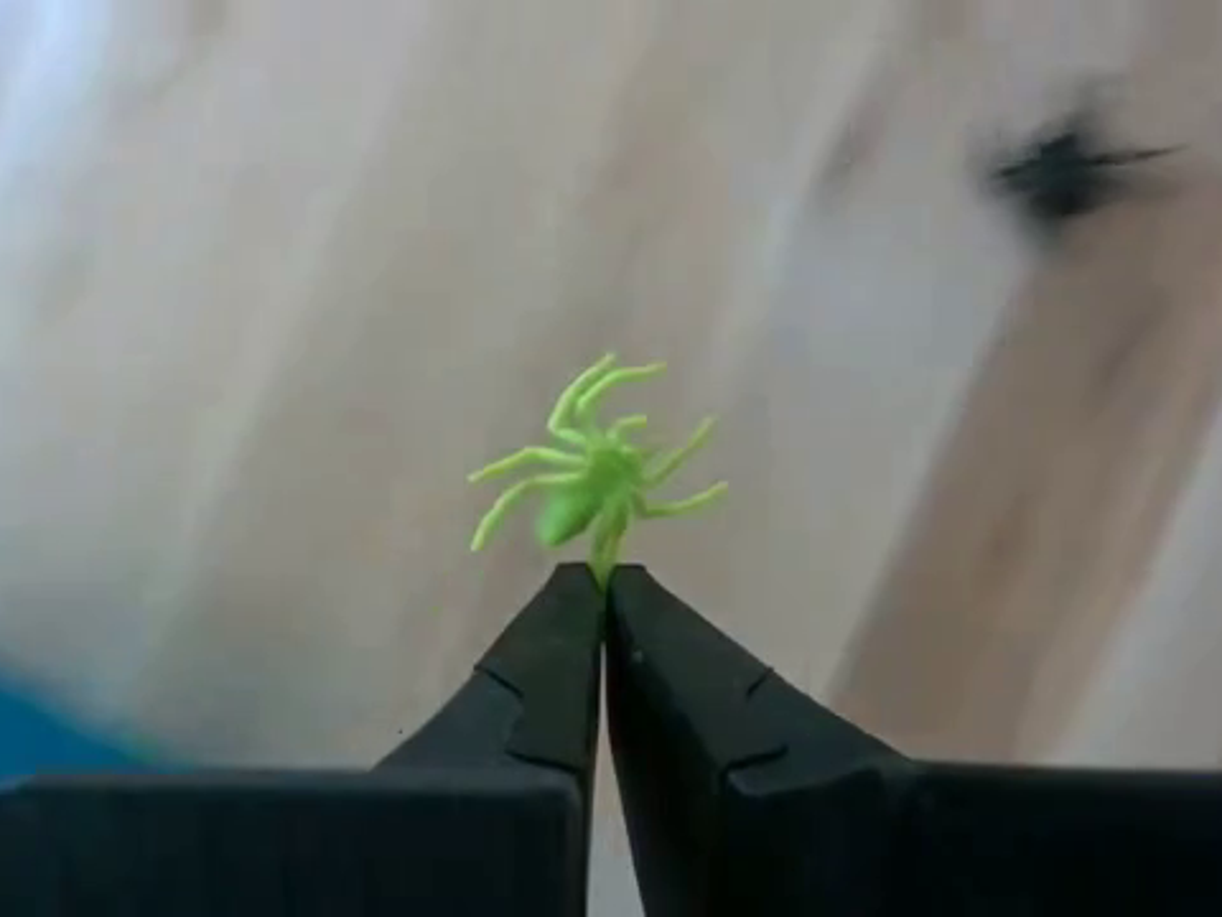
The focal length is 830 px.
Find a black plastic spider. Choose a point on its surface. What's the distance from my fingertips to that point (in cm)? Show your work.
Where the fingertips would meet: at (606, 609), depth ≈ 11.0 cm
Black plastic spider: at (1060, 177), depth ≈ 16.2 cm
Ahead = object depth − fingertip depth = 16.2 − 11.0 = 5.2 cm
Right of the fingertips ≈ 9.5 cm
Down from the fingertips ≈ -7.6 cm
Straight-line distance = √(ahead² + right² + down²) = √(5.2² + 9.5² + (-7.6)²) = 13.2 cm
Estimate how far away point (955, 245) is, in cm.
16.4
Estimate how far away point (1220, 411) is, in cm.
15.8
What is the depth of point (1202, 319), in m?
0.159
